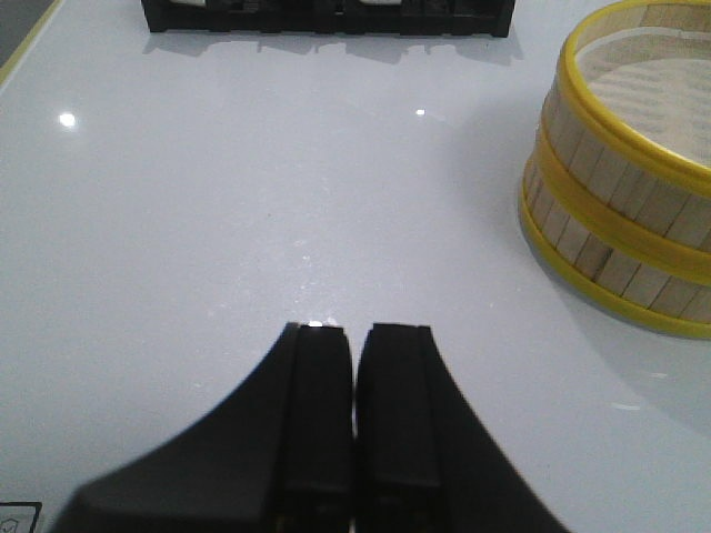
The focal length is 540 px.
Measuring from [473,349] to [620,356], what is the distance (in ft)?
0.310

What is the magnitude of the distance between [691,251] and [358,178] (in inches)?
9.80

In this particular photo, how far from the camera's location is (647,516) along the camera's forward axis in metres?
0.293

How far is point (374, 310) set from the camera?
37.6 cm

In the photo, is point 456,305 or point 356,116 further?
point 356,116

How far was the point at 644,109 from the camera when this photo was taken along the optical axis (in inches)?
14.99

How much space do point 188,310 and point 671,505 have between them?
0.311m

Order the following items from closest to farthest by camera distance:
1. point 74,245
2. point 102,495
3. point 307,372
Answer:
point 102,495 < point 307,372 < point 74,245

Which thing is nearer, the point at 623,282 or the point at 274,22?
the point at 623,282

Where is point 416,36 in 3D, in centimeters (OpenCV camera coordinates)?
(6.7, -23.2, 61.8)

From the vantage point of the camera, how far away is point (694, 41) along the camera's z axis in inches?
16.78

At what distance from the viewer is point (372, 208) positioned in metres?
0.440

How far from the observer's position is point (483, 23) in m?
0.609

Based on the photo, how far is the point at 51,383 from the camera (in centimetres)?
33.7

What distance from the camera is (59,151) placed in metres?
0.481

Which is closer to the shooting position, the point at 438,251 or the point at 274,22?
the point at 438,251

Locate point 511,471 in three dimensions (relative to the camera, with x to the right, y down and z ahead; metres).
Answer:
(0.022, 0.032, 0.076)

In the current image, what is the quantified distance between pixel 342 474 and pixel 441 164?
1.383ft

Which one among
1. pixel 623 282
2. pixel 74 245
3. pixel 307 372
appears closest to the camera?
pixel 307 372

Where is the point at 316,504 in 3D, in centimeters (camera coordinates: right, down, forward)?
(-0.5, 3.5, 7.3)

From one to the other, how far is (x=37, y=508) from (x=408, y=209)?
308 mm

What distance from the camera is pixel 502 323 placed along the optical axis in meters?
0.371

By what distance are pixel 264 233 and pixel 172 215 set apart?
0.076m
